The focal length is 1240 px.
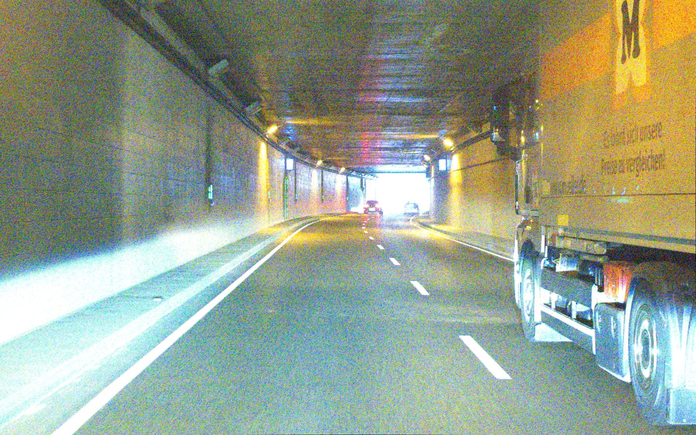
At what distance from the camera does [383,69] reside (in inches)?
1192

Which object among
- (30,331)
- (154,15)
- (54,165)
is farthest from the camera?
(154,15)

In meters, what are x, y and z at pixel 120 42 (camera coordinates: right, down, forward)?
(-2.90, -2.19, 16.04)

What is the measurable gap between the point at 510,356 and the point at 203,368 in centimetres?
305

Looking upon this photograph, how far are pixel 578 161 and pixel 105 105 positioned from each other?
21.3 feet

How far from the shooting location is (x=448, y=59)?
2821 cm

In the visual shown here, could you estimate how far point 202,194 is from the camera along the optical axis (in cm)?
2481

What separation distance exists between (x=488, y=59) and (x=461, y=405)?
19677 mm

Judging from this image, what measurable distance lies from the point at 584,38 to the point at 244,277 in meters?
12.9

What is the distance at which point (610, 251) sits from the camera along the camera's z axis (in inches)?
395

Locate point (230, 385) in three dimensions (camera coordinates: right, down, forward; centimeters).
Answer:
(-93, 138, 998)

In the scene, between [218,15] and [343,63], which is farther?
[343,63]

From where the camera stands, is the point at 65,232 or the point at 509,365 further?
the point at 65,232

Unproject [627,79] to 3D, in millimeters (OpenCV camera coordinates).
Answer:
(2018, -950, 8887)

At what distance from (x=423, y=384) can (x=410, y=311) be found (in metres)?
6.30

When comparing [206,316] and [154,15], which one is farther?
[154,15]

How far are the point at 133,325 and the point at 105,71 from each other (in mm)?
3573

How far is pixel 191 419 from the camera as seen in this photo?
8451 mm

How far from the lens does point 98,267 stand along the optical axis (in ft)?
47.8

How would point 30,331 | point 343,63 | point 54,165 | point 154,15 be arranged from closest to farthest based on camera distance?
point 30,331 < point 54,165 < point 154,15 < point 343,63

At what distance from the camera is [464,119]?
50368 millimetres

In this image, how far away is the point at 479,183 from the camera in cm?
5623

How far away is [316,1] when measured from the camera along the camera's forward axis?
19.6 meters
